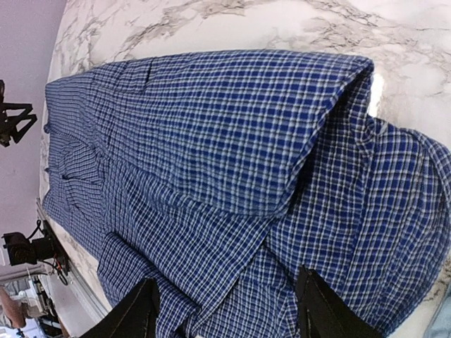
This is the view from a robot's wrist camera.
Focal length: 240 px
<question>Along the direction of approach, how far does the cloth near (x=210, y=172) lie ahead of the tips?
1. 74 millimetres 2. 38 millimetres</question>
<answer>1. 74 millimetres</answer>
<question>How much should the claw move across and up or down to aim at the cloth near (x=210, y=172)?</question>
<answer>7 millimetres to the left, then 18 millimetres up.</answer>
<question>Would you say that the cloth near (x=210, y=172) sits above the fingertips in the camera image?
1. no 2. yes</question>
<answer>2. yes</answer>
